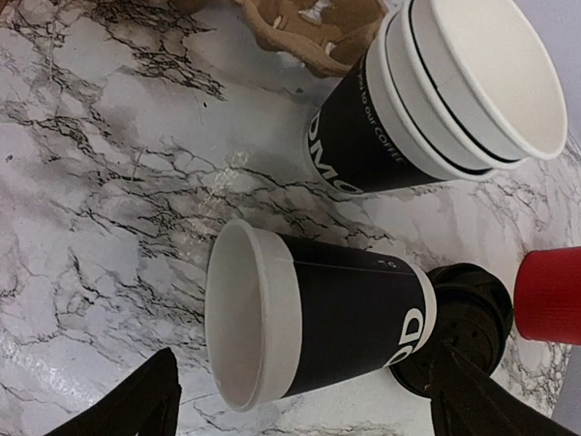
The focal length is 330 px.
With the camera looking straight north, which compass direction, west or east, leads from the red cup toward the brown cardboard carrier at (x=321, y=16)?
west
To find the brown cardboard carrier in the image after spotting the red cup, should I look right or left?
left
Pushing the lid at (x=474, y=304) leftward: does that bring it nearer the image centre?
yes
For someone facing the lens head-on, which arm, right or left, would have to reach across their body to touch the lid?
right
